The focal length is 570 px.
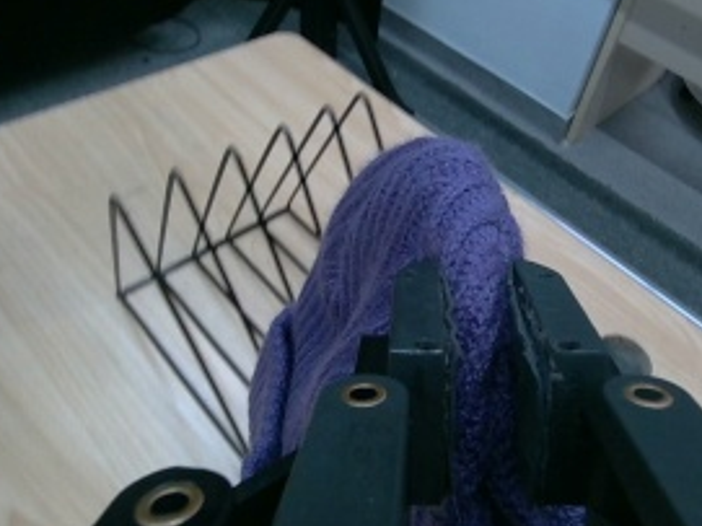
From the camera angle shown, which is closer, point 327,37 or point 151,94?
point 151,94

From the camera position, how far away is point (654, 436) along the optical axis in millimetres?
58

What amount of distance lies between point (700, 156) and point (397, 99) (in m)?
0.904

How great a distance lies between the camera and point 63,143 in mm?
568

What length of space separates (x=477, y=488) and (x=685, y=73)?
4.750 feet

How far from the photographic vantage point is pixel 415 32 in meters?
1.771

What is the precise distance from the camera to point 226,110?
23.95 inches

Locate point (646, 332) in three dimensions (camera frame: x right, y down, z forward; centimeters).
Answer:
(25.1, 5.9, 44.8)

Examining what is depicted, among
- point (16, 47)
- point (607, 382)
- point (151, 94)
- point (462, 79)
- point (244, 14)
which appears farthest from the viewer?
point (244, 14)

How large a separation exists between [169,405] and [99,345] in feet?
0.240

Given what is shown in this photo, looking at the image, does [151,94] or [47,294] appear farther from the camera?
[151,94]

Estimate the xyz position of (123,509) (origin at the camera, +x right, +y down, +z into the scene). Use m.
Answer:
(-0.022, 0.025, 0.059)

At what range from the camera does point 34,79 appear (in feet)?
5.250

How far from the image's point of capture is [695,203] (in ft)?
4.610

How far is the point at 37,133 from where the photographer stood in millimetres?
575

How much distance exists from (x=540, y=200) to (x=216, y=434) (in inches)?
47.01

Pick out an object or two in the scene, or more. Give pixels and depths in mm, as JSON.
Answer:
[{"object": "knit", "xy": [423, 218], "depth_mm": 125}]

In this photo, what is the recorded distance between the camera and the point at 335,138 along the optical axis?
1.933 ft
